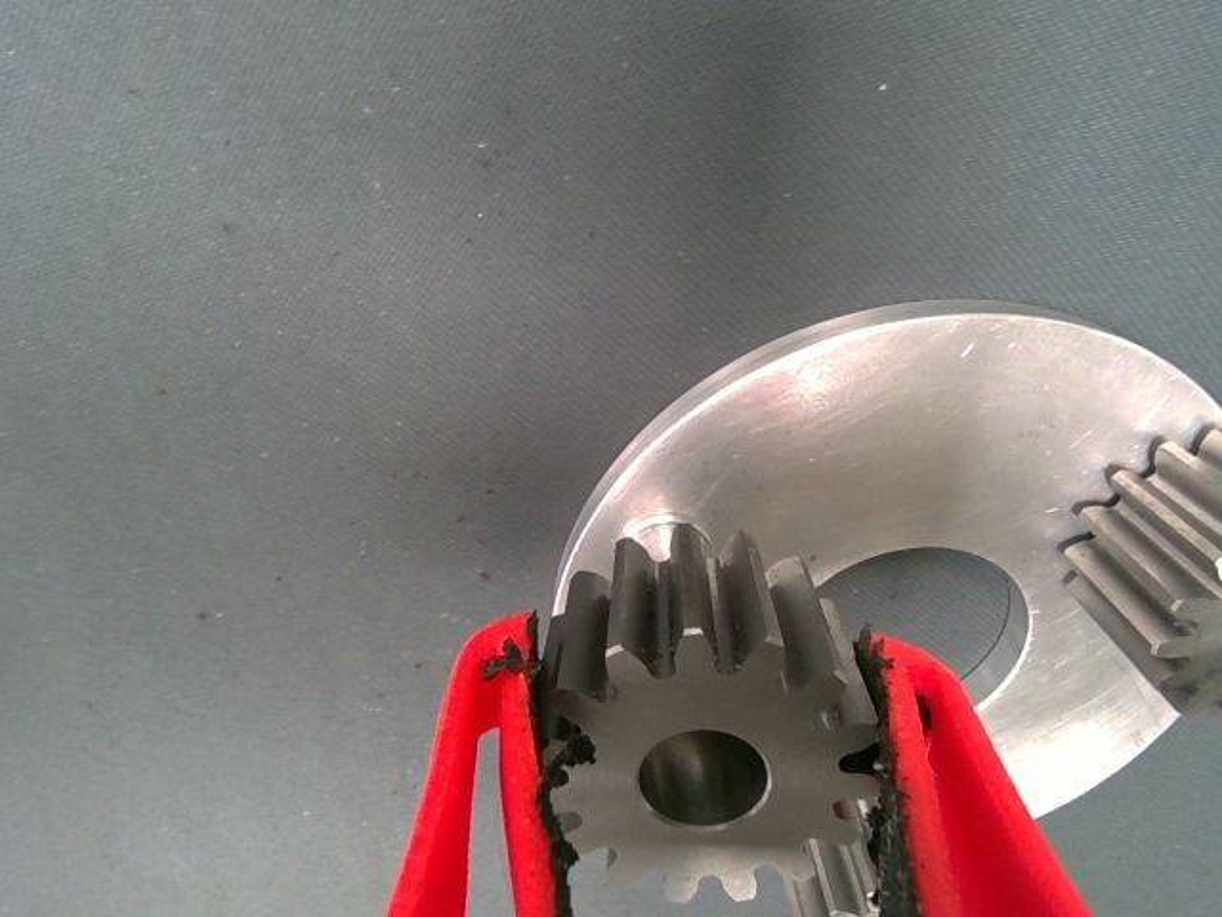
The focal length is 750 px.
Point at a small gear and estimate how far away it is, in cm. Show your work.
Pixel: (707, 673)
Endpoints: (553, 721), (870, 703)
Size in the image = √((870 − 553)² + (721 − 703)²) = 318 px
Actual size ≈ 3.5 cm
Distance from the camera = focal length × actual size / size in the image = 750 × 3.5 / 318 = 8.3 cm
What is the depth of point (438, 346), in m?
0.123
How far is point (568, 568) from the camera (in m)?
0.140
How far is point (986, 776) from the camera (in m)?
0.072
